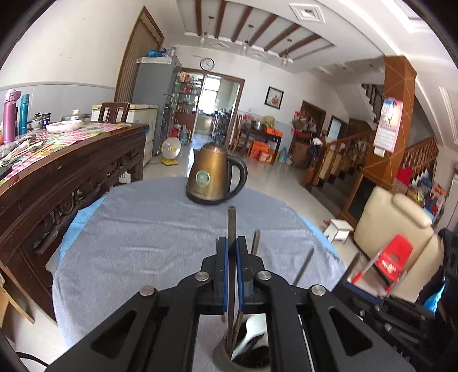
Query: Am I right that the brass-coloured electric kettle is wider than 30 cm? Return a boolean.
Result: False
Query: Between the white spoon at 256,326 and the brass-coloured electric kettle, which is further from where the shot was taken? Use a full sentence.
Result: Of the brass-coloured electric kettle and the white spoon at 256,326, the one with the larger depth is the brass-coloured electric kettle.
Query: Depth to the carved dark sideboard, please. Report lengths in centimetres. A rough figure will do. Use a full sentence.
Result: The carved dark sideboard lies at roughly 48 cm from the camera.
